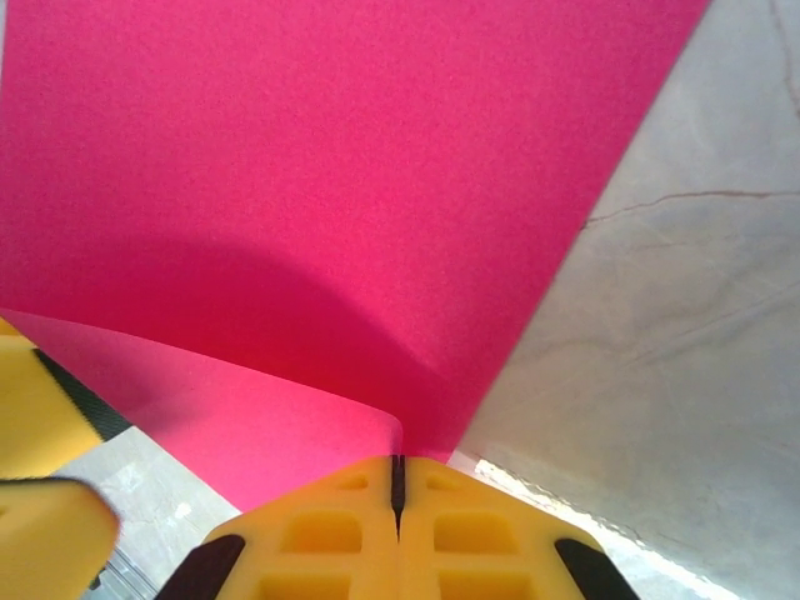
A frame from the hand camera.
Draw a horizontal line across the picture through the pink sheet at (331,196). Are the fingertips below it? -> Yes.
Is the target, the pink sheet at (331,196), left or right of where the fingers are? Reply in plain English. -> Looks like left.
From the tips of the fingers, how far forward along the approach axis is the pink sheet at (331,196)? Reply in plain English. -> 0.019m ahead.
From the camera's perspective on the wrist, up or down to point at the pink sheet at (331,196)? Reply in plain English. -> It's up.
